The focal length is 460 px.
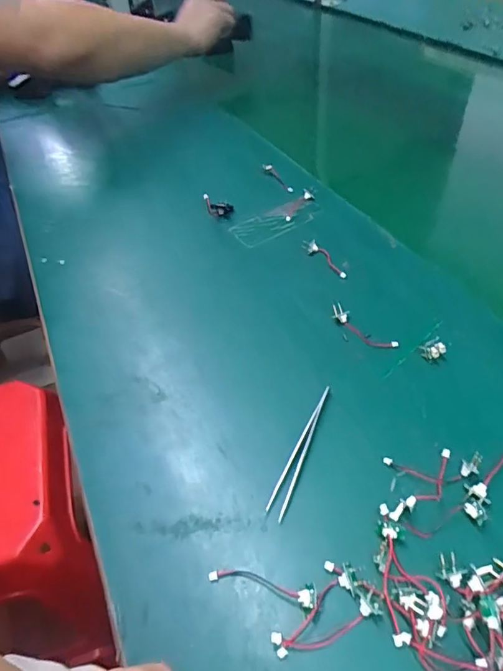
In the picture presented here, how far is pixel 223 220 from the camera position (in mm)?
539

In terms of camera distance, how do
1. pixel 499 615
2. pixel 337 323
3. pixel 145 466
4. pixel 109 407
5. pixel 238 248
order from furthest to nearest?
pixel 238 248, pixel 337 323, pixel 109 407, pixel 145 466, pixel 499 615

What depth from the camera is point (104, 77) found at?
782mm

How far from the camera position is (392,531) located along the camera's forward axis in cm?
26.7

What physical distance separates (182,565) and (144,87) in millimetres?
856

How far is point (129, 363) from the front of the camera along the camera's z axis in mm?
389

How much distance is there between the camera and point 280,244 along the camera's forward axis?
19.34 inches

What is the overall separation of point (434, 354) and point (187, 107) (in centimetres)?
71.3

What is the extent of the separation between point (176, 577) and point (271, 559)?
0.056m

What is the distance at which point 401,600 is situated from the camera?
0.804 ft

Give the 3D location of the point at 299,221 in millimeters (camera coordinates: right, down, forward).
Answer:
(54, -128, 522)

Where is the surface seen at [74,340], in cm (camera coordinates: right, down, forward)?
(-16.1, 0.5, 42.1)

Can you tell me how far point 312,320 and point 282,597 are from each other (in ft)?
0.719

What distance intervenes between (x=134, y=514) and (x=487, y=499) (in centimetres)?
21.9

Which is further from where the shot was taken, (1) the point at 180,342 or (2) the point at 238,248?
(2) the point at 238,248

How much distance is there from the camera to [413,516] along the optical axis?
0.917 feet

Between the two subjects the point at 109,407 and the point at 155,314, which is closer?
the point at 109,407

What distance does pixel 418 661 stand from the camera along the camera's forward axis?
0.228 m

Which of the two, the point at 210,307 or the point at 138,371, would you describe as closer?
the point at 138,371

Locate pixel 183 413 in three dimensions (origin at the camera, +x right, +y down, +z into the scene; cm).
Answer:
(-5.1, 5.8, 34.5)

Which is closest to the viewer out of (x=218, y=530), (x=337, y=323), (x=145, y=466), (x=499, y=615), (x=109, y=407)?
(x=499, y=615)

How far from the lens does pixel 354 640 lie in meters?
0.238

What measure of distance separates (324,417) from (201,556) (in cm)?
12.4
